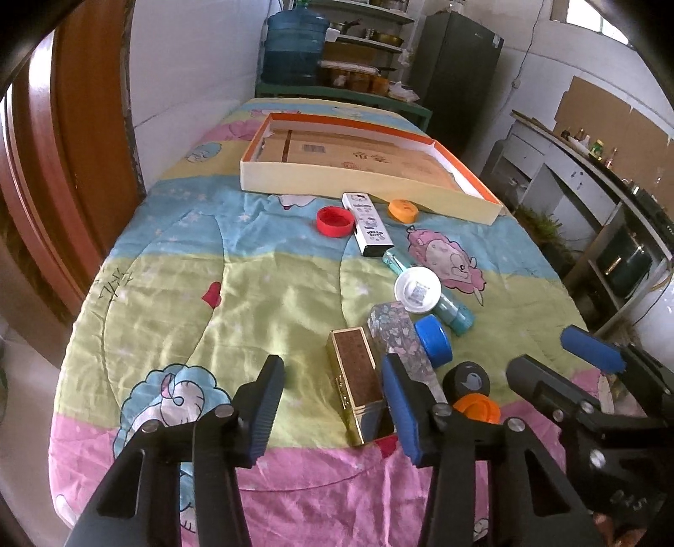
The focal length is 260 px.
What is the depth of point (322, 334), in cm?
14.8
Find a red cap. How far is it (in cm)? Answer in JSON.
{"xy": [333, 221], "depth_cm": 21.3}
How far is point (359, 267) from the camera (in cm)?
18.5
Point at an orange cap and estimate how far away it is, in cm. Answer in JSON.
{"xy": [478, 407], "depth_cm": 11.3}
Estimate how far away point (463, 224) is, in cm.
25.5
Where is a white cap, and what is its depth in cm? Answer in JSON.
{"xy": [417, 287], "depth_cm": 16.2}
